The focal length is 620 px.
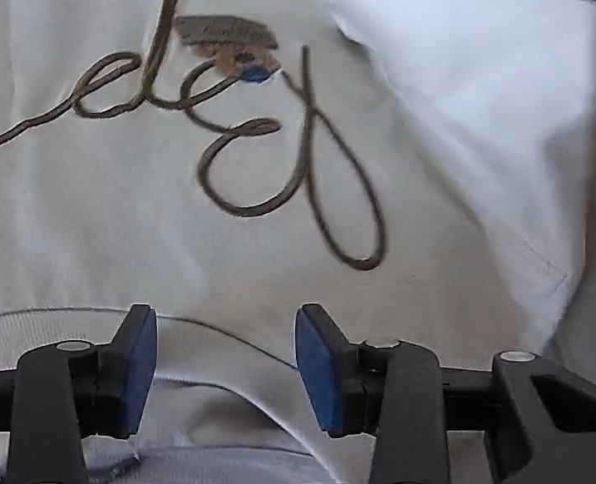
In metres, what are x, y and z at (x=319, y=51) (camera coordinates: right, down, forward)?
(0.012, -0.095, 0.302)

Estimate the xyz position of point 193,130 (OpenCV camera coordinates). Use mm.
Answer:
(-41, -43, 240)

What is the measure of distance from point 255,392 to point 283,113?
0.134m

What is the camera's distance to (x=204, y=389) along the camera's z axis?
17.1 cm

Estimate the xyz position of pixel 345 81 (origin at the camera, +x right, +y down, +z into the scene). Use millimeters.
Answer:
(23, -77, 292)

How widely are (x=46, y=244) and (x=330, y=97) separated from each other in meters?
0.150

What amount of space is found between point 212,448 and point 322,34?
22.4 centimetres

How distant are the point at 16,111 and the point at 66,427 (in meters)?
0.183

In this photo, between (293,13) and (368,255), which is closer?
(368,255)

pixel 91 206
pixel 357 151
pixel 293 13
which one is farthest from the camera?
pixel 293 13

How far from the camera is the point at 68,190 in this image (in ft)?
0.669

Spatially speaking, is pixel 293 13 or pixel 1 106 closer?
pixel 1 106

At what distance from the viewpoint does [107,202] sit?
0.677 feet

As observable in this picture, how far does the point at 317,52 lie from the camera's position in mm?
300

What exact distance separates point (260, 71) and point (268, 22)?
45mm

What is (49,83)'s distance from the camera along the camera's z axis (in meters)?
0.236

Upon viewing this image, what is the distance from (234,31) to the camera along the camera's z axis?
0.289 metres

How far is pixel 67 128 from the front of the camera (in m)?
0.223

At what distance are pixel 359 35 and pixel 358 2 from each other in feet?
0.068

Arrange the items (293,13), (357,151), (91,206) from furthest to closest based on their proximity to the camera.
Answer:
1. (293,13)
2. (357,151)
3. (91,206)

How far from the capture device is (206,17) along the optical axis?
290 mm

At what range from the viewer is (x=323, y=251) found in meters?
0.224
